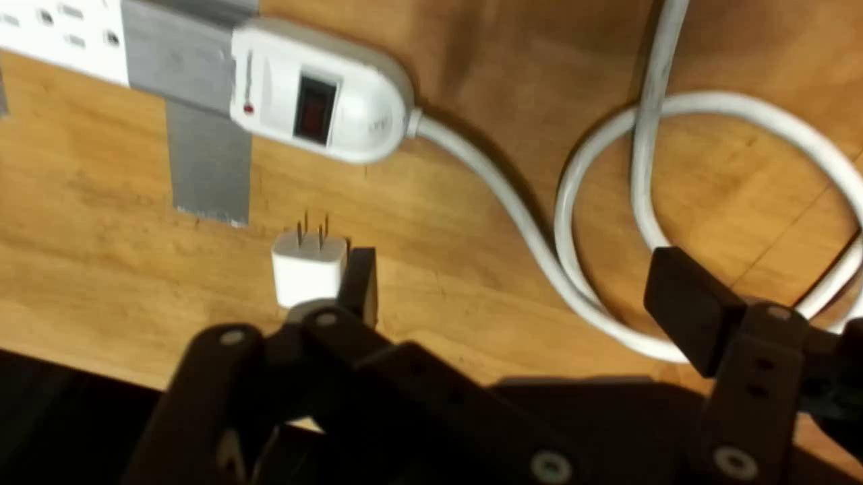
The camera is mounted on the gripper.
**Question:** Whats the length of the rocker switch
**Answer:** Estimated 1.1 inches.

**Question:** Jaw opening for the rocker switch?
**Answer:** Around 0.6 inches, I'd say.

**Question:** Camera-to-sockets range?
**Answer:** 8.8 inches, roughly.

